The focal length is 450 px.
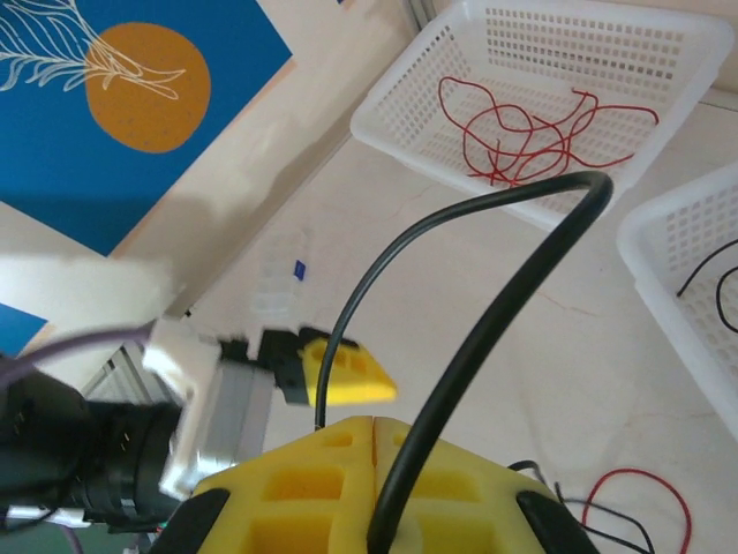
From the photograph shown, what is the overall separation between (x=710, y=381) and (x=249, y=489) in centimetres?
35.7

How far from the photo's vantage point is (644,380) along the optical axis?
1.369 ft

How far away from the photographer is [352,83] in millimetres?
787

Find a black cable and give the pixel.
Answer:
(488, 315)

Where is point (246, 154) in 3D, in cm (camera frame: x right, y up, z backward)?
(-19.3, 19.6, -72.3)

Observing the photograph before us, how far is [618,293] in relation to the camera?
46.0 centimetres

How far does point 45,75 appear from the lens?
1.682 feet

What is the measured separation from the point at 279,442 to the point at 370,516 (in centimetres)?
53.2

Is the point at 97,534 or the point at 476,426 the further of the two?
the point at 97,534

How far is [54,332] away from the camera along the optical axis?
67.1 cm

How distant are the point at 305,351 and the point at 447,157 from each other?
44.6cm

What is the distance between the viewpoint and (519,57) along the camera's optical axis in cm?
61.6

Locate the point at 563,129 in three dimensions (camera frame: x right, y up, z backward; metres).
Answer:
(0.247, 0.185, -0.565)

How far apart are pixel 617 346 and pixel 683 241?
0.113 m

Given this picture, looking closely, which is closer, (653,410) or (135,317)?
(653,410)

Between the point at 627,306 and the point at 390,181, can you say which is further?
the point at 390,181

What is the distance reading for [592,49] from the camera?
53.4 centimetres

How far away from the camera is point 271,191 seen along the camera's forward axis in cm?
79.0
